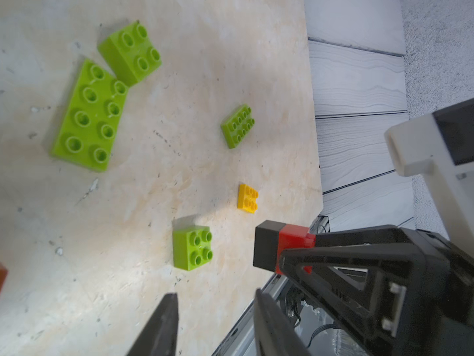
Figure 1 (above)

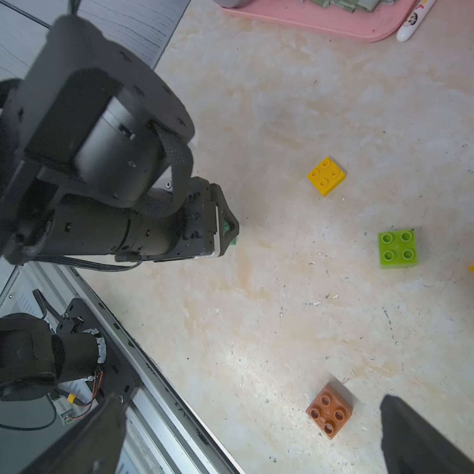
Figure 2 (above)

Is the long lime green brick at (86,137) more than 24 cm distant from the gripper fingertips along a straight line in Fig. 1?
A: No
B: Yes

A

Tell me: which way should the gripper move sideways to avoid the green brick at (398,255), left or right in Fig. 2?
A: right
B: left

B

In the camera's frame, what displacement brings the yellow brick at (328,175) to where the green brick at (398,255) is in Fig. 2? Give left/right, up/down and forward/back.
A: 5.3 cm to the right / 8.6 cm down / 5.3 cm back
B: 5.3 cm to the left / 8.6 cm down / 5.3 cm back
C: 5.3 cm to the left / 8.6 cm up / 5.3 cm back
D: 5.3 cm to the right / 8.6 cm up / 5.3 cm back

A

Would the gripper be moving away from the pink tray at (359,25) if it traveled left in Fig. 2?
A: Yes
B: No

A

